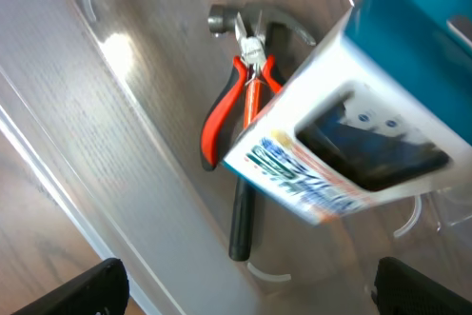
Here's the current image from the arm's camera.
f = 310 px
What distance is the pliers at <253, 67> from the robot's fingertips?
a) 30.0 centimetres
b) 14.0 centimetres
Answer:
b
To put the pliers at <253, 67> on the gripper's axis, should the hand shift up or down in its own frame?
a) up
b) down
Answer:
a
